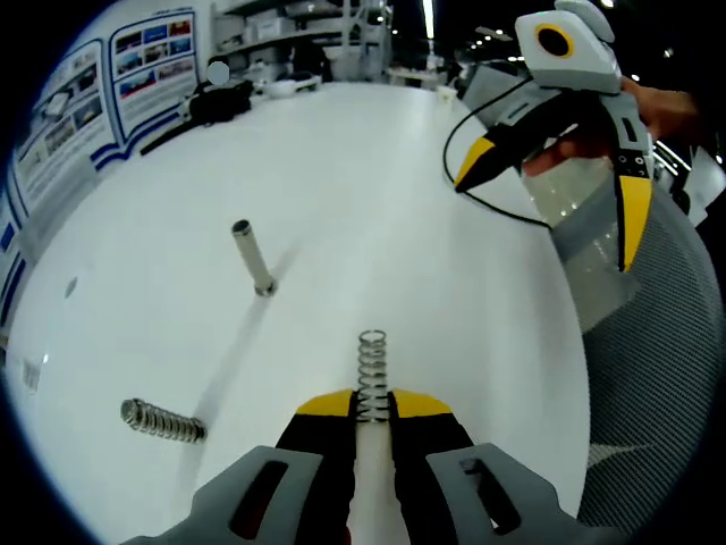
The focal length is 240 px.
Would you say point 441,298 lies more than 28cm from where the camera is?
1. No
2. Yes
1. No
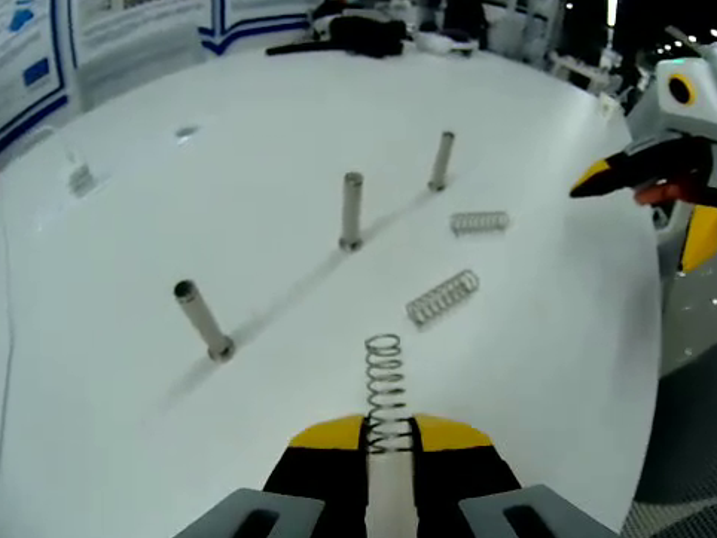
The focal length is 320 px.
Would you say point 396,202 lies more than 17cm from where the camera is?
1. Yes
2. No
1. Yes
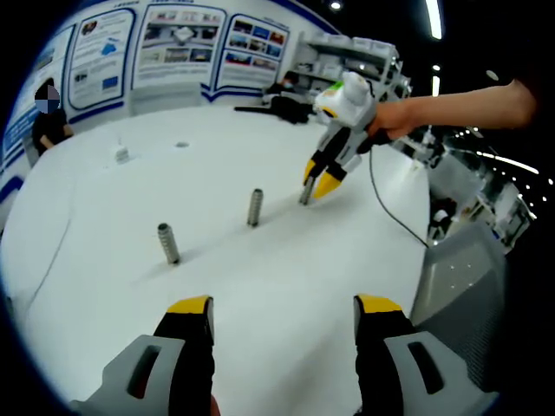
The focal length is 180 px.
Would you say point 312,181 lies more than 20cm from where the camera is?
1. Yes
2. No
1. Yes
